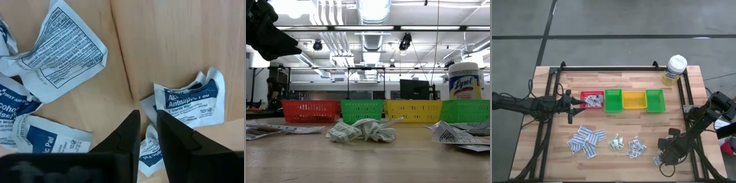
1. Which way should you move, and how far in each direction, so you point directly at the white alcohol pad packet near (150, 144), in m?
Left: 0.000 m / down: 0.028 m.
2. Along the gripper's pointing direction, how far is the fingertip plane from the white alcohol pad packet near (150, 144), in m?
0.008 m.
